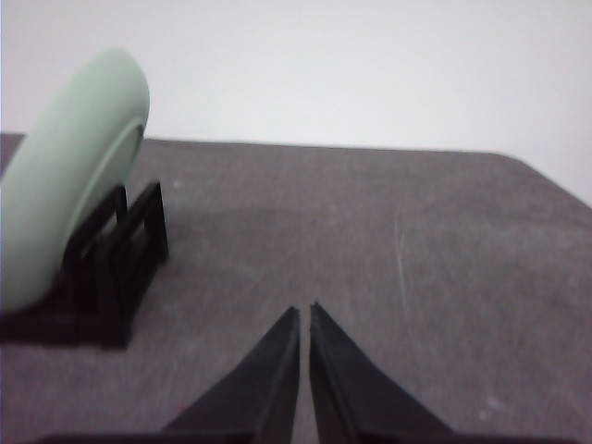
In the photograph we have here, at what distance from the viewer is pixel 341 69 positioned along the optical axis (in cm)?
68.0

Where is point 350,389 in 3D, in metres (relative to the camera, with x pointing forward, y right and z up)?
(0.078, 0.009, -0.032)

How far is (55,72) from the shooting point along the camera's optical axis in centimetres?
66.0

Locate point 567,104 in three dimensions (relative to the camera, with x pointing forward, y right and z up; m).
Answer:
(0.708, 0.444, 0.197)

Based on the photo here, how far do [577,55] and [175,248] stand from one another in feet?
2.26

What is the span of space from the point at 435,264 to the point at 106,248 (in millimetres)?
297

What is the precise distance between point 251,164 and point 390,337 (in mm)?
388

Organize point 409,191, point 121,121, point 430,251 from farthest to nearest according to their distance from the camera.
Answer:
1. point 409,191
2. point 430,251
3. point 121,121

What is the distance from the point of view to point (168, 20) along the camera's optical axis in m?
0.64

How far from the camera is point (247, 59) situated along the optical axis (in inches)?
26.30

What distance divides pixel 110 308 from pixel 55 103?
0.13 m

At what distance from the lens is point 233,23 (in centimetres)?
64.5

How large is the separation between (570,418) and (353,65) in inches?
22.27

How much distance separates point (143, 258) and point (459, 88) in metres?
0.58

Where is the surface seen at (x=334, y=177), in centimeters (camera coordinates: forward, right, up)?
(60.9, 4.4, 6.3)

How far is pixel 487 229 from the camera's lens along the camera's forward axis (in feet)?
1.60

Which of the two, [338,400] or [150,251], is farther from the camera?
[150,251]

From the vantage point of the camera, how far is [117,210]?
0.32 metres

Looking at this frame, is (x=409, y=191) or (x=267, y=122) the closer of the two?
(x=409, y=191)

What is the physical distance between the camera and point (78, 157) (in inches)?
8.92

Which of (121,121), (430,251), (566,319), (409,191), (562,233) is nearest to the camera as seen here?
(121,121)

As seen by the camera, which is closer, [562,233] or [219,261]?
[219,261]

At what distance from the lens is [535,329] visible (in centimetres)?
33.8
